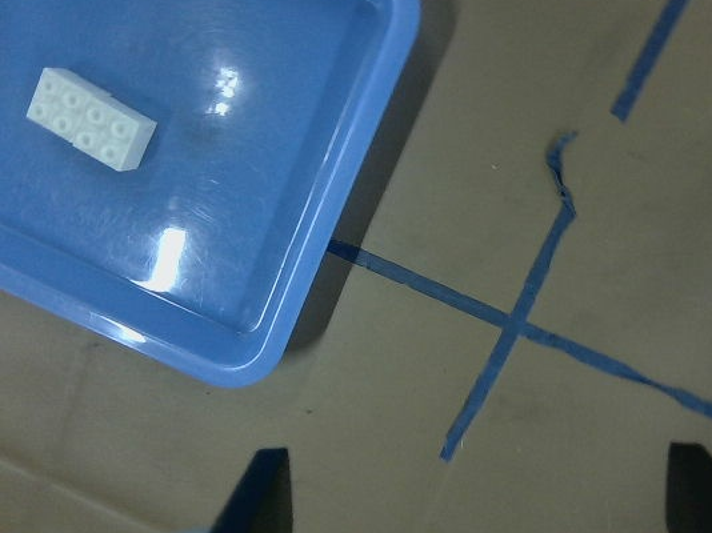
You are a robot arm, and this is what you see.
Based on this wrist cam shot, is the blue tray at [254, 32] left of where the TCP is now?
Yes.
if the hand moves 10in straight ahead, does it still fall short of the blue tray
No.
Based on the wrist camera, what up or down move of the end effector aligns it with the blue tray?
Up by 6.0in.
